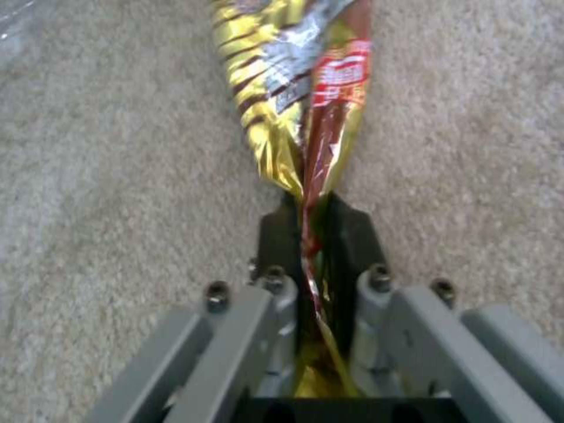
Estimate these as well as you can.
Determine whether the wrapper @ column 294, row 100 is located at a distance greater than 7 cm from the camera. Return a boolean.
True
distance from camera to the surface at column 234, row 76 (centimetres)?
Around 12.6 cm
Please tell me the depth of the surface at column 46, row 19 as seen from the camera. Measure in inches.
Around 6.0 in
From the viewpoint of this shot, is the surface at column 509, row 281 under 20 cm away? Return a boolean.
True
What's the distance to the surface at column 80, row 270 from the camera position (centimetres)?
Around 12.8 cm
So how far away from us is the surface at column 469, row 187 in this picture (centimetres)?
Around 12.2 cm
